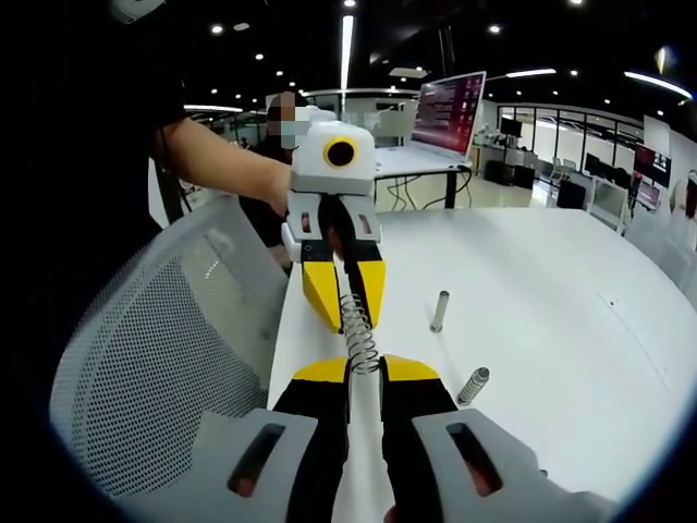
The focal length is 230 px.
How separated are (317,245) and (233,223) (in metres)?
0.20

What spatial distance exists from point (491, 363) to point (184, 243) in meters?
0.38

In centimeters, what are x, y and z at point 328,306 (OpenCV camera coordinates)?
(-1.9, 3.2, 14.7)

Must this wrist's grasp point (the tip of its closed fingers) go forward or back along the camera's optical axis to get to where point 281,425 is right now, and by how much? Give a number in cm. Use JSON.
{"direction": "back", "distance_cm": 7.4}

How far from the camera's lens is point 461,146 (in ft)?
1.51

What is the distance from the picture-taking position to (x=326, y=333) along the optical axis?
275 millimetres

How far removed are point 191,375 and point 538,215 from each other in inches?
36.33

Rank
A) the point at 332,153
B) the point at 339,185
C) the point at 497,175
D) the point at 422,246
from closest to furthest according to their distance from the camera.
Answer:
the point at 332,153
the point at 339,185
the point at 422,246
the point at 497,175

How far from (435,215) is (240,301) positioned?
51.5 cm

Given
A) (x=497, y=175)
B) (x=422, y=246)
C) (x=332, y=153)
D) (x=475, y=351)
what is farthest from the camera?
(x=497, y=175)

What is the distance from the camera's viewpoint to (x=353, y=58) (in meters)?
3.60

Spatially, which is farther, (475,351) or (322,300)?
(475,351)

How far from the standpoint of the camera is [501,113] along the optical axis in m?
4.47

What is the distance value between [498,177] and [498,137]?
3.207 ft

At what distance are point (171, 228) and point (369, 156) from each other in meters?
0.23

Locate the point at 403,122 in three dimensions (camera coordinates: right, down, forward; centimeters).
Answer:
(112.2, -331.6, 493.0)

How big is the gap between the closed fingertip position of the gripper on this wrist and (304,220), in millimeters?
120

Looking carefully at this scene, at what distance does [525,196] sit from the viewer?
350.4 centimetres

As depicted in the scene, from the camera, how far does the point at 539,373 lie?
182 millimetres

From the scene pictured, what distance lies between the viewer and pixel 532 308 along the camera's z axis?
27.2 cm

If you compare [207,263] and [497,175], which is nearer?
[207,263]

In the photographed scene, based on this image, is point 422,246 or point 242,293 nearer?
point 242,293

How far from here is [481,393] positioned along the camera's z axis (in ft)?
0.60

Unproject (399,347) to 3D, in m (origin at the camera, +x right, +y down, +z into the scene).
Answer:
(0.048, 0.103, 0.252)

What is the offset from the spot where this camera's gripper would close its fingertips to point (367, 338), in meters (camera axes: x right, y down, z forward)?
(0.002, -0.015, 0.002)

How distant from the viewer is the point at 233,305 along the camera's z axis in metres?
0.26

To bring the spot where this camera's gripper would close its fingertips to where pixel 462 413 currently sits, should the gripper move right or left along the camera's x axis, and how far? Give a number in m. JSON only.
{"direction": "right", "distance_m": 0.028}
